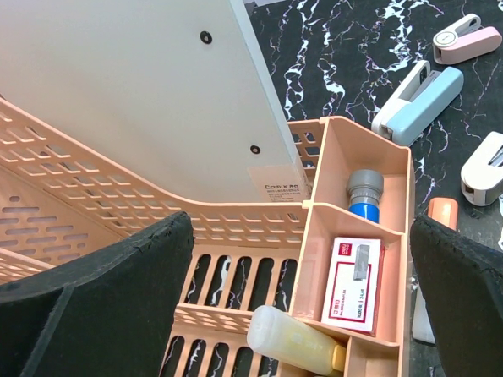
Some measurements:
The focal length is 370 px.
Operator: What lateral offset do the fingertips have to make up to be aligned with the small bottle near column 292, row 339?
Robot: 5 millimetres to the left
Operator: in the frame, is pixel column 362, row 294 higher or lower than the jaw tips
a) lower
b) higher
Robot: a
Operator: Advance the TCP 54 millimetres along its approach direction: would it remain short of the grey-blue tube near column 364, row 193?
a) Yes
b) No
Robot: a
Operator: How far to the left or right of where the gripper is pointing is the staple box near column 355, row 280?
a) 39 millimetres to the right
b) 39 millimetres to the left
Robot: a
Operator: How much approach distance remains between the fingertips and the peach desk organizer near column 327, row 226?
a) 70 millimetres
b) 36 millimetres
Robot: a
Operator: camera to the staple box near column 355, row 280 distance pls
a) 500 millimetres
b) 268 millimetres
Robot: b
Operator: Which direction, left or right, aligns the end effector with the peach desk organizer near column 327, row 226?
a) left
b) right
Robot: b
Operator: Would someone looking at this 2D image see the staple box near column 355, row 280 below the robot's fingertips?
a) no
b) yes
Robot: b
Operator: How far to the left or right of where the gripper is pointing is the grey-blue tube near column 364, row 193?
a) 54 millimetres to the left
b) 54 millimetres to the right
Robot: b
